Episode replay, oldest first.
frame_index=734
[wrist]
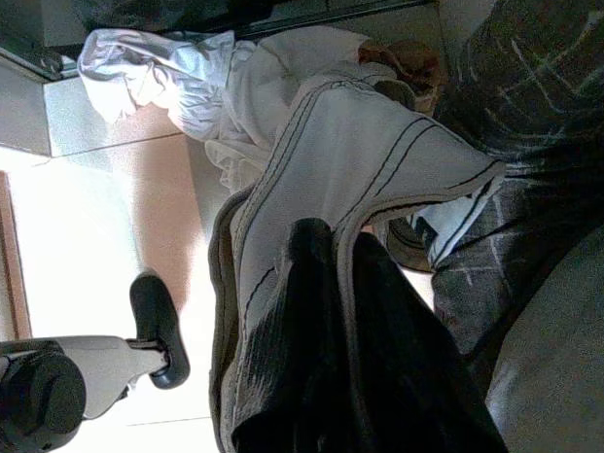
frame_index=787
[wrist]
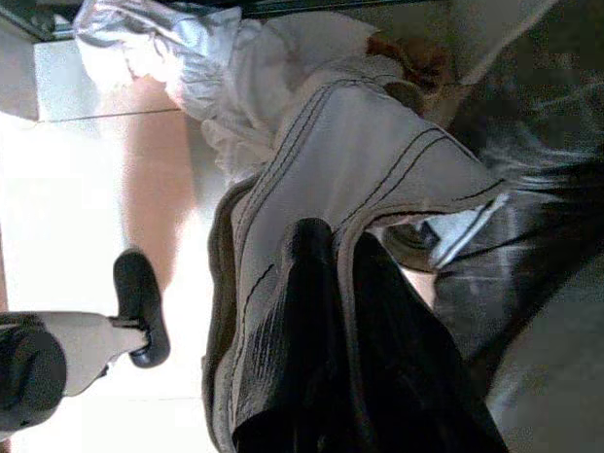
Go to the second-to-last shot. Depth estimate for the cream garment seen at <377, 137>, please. Close to 124 mm.
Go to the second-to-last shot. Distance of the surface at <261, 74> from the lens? About 566 mm from the camera.
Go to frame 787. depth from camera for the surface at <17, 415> Its depth is about 304 mm.
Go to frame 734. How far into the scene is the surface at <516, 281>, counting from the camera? Roughly 211 mm.
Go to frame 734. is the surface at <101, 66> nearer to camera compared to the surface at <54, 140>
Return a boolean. True
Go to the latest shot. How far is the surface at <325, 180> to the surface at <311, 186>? Straight line: 5 mm.
